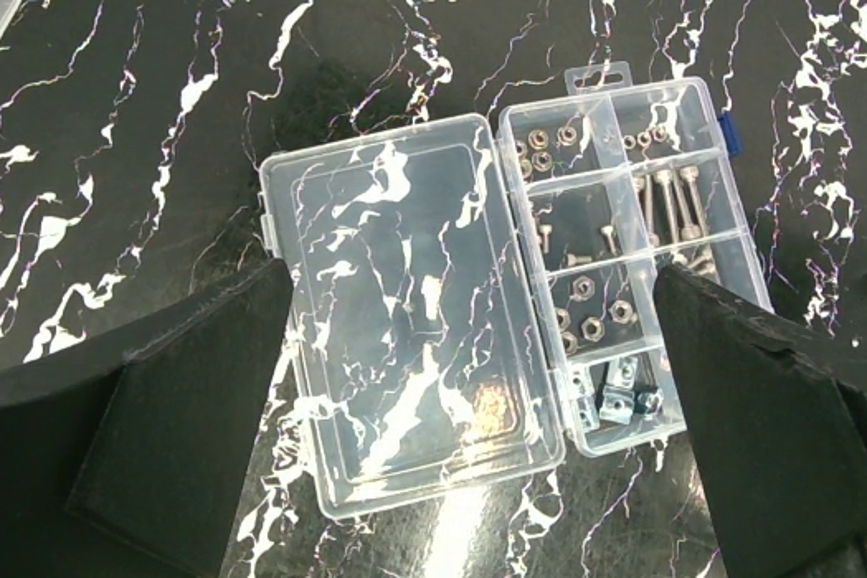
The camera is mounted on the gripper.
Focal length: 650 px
Prompt: Reading the photo as a north-up map, which of the smaller nut at [590, 327] or the lid would you reach first when walking in from its southern edge?
Response: the smaller nut

Prompt: Would tapping the smaller nut at [590, 327] from the right move it closer to the middle of the image?
Response: yes

Prompt: If this photo were printed as a transparency, would the smaller nut at [590, 327] appear on the left or right when viewed face-down?
Response: left

Prompt: Sweeping a ruler's edge top-to-bottom across the picture, which object does it meet first, the lid or the smaller nut at [590, 327]?
Response: the lid

